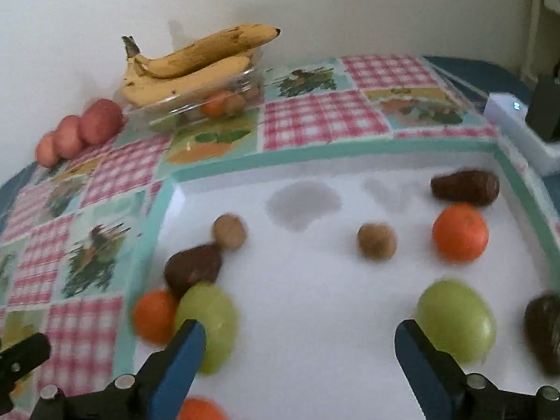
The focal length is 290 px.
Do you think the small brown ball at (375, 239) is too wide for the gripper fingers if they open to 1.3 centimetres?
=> yes
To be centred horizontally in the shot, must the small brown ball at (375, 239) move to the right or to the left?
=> left
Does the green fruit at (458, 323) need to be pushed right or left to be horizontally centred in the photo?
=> left
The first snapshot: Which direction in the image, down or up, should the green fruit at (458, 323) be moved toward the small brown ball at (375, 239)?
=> up
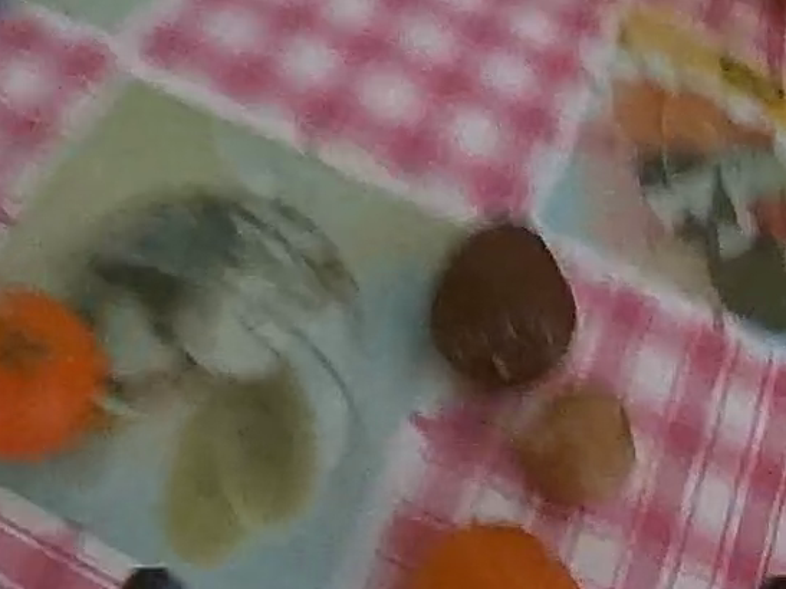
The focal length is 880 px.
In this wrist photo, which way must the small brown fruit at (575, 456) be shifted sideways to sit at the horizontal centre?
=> left
